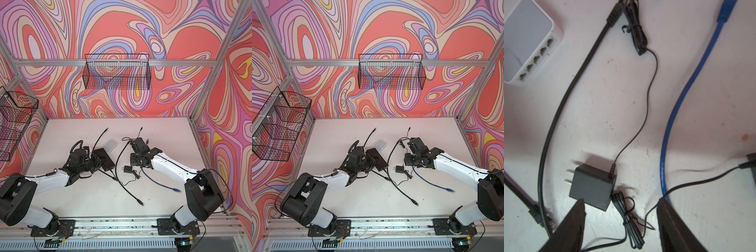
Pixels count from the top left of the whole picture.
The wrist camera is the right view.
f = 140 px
Q1. Relative to the gripper's current aim, how far over and up or down is the white switch at pixel (521, 43)?
A1. left: 12.9 centimetres, up: 9.4 centimetres

Q2. How far past the fingertips, in the pointing direction, is the white switch at pixel (521, 43)?
A2. approximately 15.8 centimetres

